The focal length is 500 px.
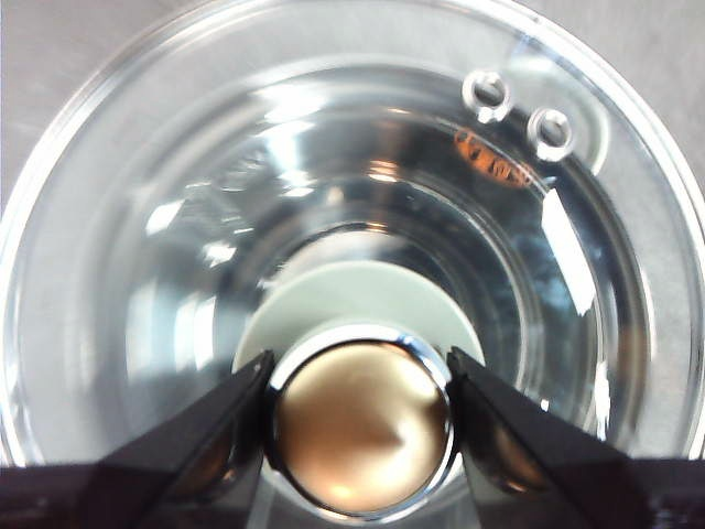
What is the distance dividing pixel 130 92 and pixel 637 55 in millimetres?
367

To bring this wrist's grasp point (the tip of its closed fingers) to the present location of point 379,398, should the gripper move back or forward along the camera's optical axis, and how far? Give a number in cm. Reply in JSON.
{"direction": "back", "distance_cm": 2.8}

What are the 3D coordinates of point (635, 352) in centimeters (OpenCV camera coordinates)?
(11.2, 3.6, 20.6)

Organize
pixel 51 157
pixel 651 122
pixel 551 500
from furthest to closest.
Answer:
pixel 651 122 → pixel 51 157 → pixel 551 500

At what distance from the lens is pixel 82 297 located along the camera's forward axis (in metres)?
0.182

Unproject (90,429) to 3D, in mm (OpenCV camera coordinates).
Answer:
(-93, 57, 174)

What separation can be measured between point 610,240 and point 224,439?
17.3 cm

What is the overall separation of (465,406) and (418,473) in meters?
0.018

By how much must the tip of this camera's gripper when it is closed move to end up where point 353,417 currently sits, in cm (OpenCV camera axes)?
(-0.2, 0.5, -2.8)

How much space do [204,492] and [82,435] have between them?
0.368 ft

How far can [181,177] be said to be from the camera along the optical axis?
0.655ft

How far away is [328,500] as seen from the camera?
0.103 m

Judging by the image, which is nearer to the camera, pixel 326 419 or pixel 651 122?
pixel 326 419

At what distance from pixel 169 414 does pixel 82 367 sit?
0.042 meters

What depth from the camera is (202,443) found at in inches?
3.33

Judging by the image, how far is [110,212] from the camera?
19.0 centimetres

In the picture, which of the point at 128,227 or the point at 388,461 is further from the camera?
the point at 128,227

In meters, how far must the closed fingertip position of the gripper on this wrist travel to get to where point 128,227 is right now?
0.116

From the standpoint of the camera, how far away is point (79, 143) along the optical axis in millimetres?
185

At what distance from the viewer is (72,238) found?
18.2 cm

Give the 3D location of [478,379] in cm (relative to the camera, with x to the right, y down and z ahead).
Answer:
(2.6, 2.5, 10.9)

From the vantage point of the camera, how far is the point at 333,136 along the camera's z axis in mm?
219

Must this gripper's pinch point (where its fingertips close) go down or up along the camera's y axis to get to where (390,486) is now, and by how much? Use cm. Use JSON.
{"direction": "down", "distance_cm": 1.9}

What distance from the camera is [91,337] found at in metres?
0.184

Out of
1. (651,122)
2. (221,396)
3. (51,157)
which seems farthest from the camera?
(651,122)

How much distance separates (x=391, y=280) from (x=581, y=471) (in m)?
0.070
